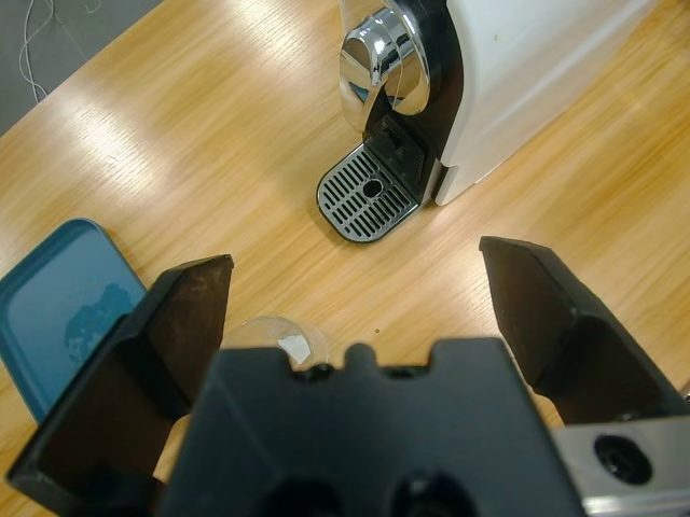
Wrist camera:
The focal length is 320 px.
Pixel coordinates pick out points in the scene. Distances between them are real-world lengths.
distance from the spot at pixel (474, 198) to the spot at pixel (53, 81)? My estimate is 182.9cm.
What depth would a depth sensor at the camera report for the spot at pixel (98, 165)? It's roughly 36.0cm from the lens.
camera to the spot at pixel (239, 302) distance pls It's about 32.8cm away.
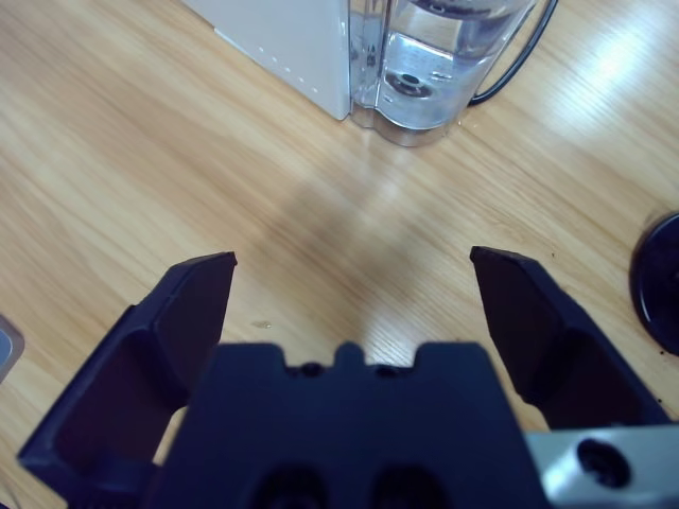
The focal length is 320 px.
distance from the spot at pixel (68, 64) to the spot at pixel (236, 203)? My estimate is 18.1cm.
What depth would a depth sensor at the camera report for the spot at pixel (441, 70)? It's roughly 15.4cm from the lens.
camera to the spot at pixel (415, 283) distance pls It's about 22.5cm away.
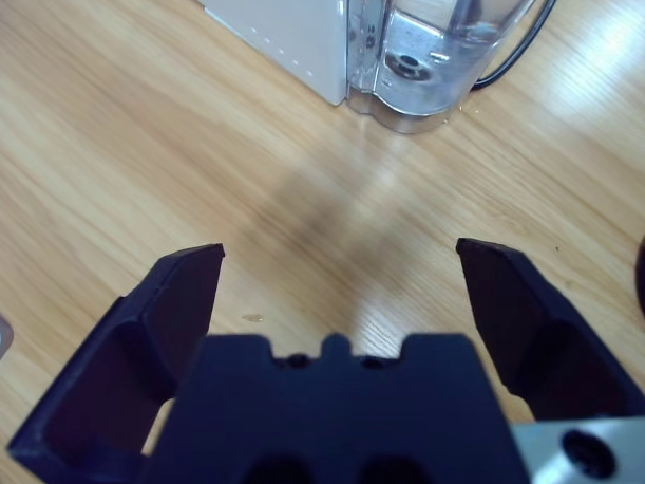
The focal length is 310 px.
distance from the spot at pixel (477, 86) to the spot at pixel (241, 74)? My estimate is 16.7cm.
What depth would a depth sensor at the camera report for the spot at pixel (264, 215)? It's roughly 22.4cm from the lens.
camera to the spot at pixel (241, 74) distance pls It's about 23.6cm away.
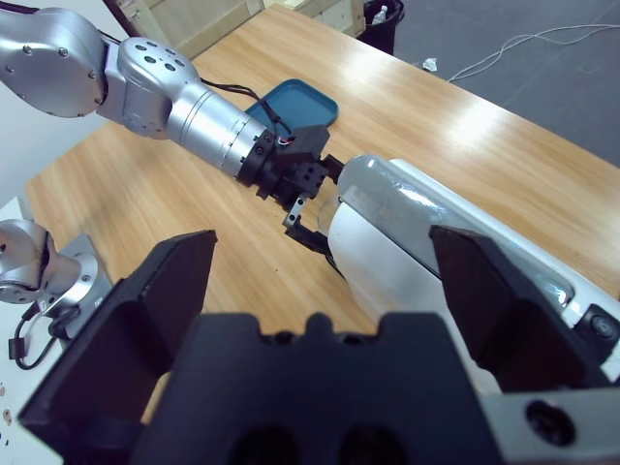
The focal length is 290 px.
distance from the spot at pixel (168, 232) to the spot at pixel (51, 35)? My estimate is 32.7cm.
What depth would a depth sensor at the camera report for the spot at pixel (168, 232)? It's roughly 52.0cm from the lens.
camera to the spot at pixel (362, 146) distance pls It's about 51.0cm away.
